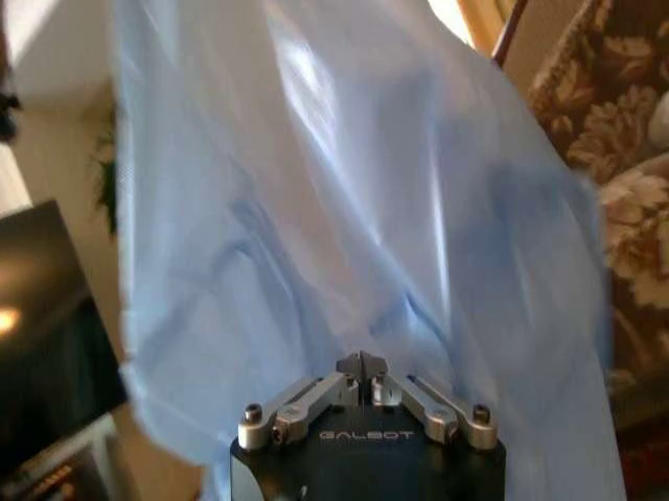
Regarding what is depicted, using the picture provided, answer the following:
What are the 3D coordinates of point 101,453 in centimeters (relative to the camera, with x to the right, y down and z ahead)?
(-134.8, 84.2, 191.3)

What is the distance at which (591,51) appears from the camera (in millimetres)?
1123

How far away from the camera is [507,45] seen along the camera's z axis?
146.2 cm

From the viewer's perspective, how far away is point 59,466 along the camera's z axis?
5.766 ft

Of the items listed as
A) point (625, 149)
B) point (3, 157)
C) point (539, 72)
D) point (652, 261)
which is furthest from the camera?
point (3, 157)

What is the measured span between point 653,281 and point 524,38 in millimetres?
1166

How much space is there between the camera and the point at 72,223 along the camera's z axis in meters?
2.14

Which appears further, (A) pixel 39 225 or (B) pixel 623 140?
(A) pixel 39 225

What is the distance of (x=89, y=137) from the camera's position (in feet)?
7.76

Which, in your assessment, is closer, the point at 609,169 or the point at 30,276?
the point at 609,169

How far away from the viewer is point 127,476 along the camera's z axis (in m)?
1.98

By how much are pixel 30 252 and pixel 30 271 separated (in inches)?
3.27

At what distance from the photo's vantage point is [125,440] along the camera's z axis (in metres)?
2.02

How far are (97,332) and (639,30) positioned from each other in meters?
2.60

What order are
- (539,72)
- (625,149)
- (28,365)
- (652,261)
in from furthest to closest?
1. (28,365)
2. (539,72)
3. (625,149)
4. (652,261)

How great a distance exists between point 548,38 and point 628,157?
559mm

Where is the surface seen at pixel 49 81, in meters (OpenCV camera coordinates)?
(-1.826, -0.829, 2.125)

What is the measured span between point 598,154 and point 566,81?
0.23 metres

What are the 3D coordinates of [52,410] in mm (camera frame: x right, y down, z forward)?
(-1464, 593, 1721)

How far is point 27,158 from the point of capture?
80.78 inches

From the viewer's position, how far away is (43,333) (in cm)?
176.2

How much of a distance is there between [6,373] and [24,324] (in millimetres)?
185

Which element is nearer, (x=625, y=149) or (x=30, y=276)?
(x=625, y=149)
